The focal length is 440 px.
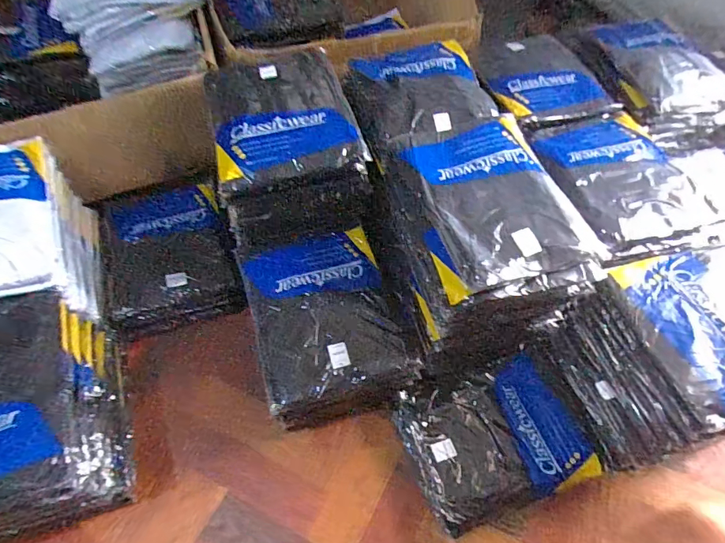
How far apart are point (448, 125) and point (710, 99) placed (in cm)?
55.5

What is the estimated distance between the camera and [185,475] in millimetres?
700

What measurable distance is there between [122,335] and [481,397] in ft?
2.079

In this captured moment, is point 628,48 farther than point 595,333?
Yes

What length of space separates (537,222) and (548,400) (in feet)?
1.044

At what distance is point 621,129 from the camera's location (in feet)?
2.595

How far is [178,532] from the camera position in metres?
0.667

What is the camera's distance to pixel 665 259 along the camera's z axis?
59.8cm

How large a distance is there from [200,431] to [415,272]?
44.4 cm

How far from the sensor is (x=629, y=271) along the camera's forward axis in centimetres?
59.5

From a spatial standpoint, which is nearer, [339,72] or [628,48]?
[339,72]

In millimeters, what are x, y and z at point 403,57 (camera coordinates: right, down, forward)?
(76, -394, 811)

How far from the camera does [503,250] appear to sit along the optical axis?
1.848ft

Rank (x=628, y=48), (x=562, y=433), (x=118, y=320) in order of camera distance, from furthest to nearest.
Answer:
(x=628, y=48)
(x=118, y=320)
(x=562, y=433)

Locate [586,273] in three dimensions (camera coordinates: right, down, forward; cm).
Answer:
(29.5, 0.3, 58.2)

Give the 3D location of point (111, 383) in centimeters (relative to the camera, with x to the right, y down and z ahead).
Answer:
(-41.7, 18.7, 73.3)

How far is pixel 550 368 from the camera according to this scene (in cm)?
74.0

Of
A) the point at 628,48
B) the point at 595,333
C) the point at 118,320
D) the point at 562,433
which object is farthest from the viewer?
the point at 628,48

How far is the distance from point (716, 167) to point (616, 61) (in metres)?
0.313

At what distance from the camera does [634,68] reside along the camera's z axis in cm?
87.8

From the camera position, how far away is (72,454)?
54.7 cm

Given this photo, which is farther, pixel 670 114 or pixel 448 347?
pixel 670 114

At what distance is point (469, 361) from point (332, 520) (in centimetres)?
32.6
